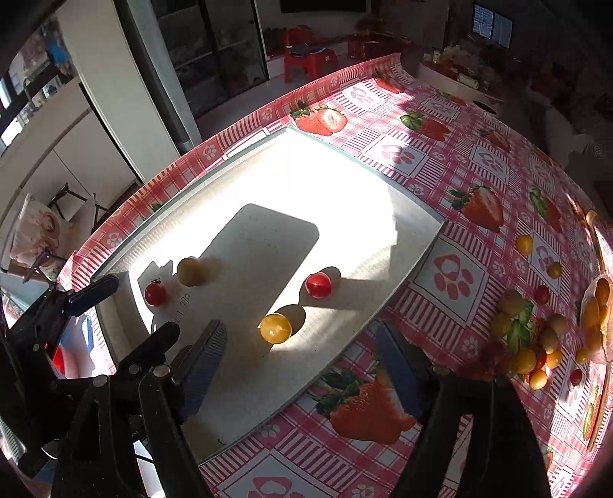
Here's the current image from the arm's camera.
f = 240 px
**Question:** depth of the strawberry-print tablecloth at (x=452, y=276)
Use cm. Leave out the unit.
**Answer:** 18.3

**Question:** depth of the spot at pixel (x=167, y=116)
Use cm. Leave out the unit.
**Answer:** 95.1

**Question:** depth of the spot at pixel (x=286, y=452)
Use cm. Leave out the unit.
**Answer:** 13.2

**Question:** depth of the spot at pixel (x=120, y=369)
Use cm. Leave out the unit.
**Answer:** 9.2

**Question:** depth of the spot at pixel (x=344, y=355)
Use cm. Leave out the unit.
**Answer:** 16.5

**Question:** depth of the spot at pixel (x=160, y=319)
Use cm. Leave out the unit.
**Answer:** 18.3

